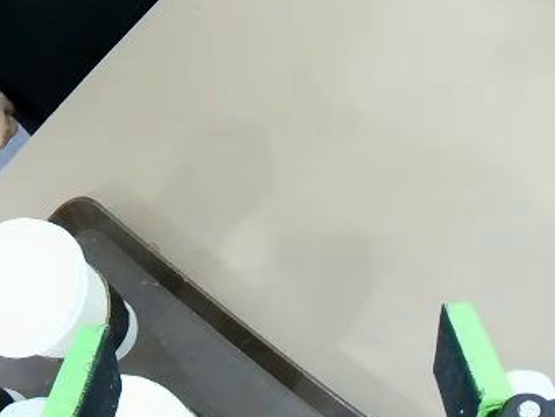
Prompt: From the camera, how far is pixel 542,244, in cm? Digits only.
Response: 48.8

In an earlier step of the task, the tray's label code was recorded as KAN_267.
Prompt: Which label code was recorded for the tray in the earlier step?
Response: KAN_267

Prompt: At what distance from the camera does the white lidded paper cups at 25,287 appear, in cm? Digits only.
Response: 34.6

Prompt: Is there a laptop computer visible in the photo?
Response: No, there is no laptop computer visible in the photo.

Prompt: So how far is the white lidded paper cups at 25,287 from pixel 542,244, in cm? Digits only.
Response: 41.2

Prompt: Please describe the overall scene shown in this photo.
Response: The photo shows a pale beige surface with a dark tray at the lower left, where several white, cup-like objects can be seen. Two gripper fingers with bright green edges extend into view from the bottom, and part of a person's hand is visible at the left edge.

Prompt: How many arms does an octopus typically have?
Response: An octopus typically has eight arms.

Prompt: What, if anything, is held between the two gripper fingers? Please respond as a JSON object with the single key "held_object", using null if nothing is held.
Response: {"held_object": null}

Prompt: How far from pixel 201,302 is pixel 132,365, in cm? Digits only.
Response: 8.3

